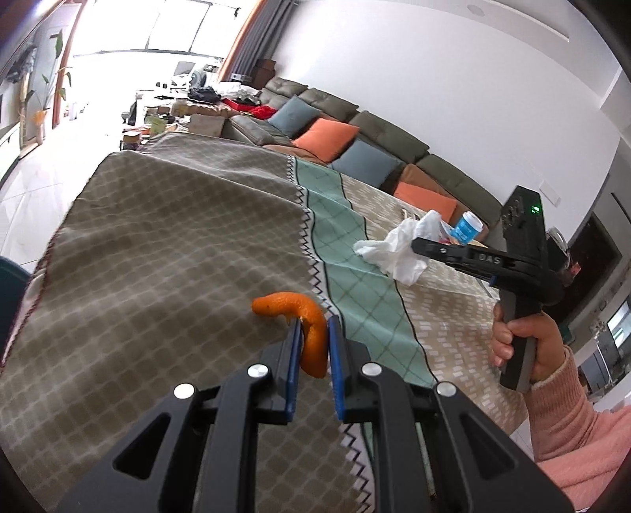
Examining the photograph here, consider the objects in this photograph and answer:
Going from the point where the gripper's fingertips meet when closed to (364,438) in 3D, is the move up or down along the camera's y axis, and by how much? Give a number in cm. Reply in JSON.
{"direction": "down", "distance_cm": 6.8}

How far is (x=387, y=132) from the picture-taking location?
1.601 m

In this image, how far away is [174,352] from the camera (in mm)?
93

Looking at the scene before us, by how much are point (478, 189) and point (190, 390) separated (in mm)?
1766

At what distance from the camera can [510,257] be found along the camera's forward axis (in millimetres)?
164

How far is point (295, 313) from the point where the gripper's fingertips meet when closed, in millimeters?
17

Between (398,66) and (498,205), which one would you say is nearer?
(498,205)

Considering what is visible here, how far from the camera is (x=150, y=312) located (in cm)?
9.8

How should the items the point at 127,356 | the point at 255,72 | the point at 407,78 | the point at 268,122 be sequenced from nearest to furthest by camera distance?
the point at 127,356 < the point at 407,78 < the point at 268,122 < the point at 255,72

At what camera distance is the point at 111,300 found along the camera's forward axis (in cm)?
9.1

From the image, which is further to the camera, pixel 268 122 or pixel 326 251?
pixel 268 122

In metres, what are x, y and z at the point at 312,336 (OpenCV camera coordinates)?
(-0.002, 0.034, 0.109)

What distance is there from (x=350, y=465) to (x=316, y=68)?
3082 mm

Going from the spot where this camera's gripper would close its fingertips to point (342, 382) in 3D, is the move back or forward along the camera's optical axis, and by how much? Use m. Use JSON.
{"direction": "back", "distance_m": 0.056}

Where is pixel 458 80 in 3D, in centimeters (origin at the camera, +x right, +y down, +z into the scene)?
(110.5, -141.0, 124.0)

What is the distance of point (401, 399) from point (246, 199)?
0.199m

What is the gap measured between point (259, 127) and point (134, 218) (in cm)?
196.2

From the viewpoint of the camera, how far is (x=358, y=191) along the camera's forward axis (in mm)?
372

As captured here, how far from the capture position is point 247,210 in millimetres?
206

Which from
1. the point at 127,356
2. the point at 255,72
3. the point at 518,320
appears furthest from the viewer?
the point at 255,72

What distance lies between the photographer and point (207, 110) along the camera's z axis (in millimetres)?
1674

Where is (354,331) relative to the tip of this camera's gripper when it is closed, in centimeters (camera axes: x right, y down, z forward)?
(2.8, 1.5, 3.9)

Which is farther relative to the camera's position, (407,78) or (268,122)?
(268,122)

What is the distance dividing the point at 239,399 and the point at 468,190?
67.88 inches

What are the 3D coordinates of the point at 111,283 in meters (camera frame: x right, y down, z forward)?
(-0.114, 0.012, 0.098)

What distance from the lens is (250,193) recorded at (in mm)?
216

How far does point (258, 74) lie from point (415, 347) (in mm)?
3537
